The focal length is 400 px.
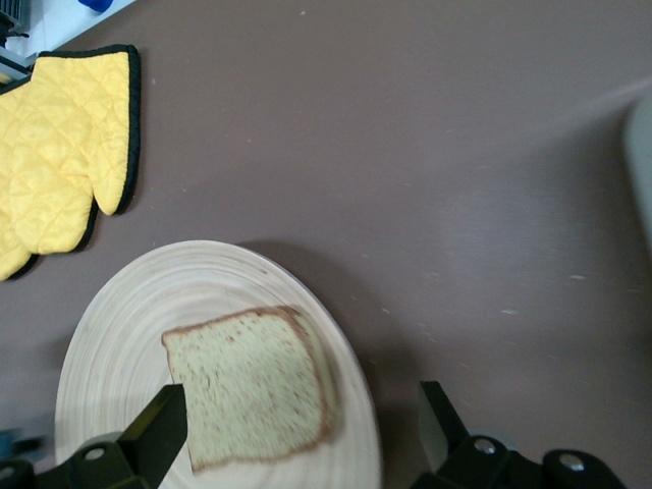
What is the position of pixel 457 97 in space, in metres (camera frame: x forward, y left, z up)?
(0.295, -0.097, 0.112)

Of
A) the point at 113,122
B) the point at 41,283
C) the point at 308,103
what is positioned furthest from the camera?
the point at 41,283

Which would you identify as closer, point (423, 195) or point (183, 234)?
point (423, 195)

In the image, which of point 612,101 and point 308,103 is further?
point 308,103

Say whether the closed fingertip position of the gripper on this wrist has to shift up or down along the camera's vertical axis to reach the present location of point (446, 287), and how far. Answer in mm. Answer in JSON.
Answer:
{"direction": "up", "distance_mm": 30}

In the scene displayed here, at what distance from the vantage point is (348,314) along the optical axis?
0.309 m

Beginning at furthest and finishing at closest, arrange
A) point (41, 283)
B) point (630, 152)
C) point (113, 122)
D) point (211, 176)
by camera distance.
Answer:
1. point (41, 283)
2. point (113, 122)
3. point (211, 176)
4. point (630, 152)

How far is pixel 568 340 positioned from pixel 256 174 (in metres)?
0.273

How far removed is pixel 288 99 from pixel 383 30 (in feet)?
0.320

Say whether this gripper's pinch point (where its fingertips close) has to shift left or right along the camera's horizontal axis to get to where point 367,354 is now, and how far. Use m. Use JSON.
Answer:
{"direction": "right", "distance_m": 0.040}

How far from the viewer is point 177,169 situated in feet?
1.278

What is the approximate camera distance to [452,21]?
0.303 metres

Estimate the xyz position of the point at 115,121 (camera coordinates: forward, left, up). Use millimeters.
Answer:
(408, 222, 130)

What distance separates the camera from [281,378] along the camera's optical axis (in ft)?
1.001

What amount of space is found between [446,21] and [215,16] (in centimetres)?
23.1

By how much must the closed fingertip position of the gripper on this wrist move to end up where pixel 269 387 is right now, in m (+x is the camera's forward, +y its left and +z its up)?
(0.147, 0.036, -0.052)

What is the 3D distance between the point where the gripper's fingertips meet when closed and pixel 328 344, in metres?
0.118

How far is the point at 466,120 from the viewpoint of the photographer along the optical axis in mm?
291

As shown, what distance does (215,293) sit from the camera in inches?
12.96

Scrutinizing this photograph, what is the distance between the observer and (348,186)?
320 millimetres

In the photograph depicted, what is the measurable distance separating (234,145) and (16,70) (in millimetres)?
332

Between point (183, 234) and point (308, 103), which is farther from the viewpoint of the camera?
point (183, 234)

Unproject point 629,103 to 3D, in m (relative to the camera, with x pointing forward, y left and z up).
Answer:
(0.253, -0.195, 0.093)

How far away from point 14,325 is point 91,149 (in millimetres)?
229

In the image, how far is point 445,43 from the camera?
0.994ft

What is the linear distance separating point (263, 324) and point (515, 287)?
0.187 m

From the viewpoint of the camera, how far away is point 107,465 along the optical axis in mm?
99
